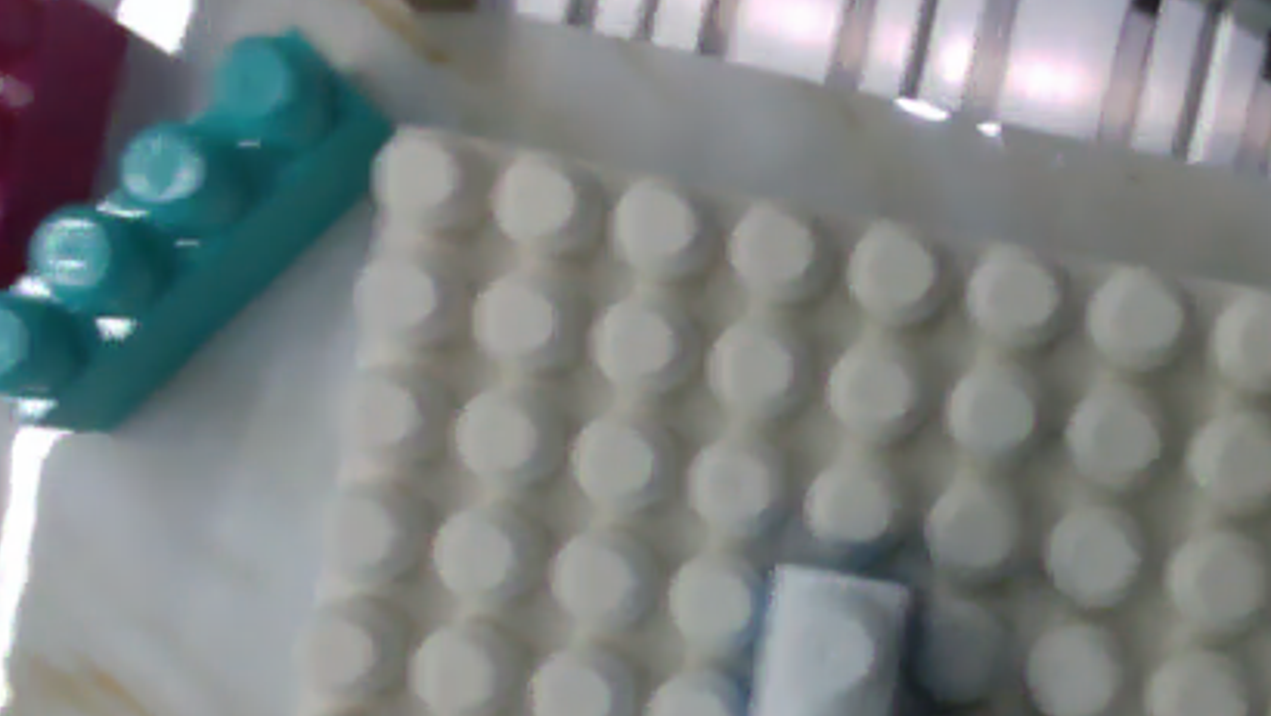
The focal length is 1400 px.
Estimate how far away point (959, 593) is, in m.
0.369
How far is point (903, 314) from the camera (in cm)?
36.4
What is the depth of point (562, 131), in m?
0.411
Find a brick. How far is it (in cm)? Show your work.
Position in the image: (826, 698)
Edge pixels: (752, 692), (896, 713)
Span in the image = √((896 - 752)² + (713 - 692)²) = 146 px
Actual span ≈ 3.6 cm
Depth = focal length · actual span / span in the image = 1400 · 3.6 / 146 = 34.5 cm
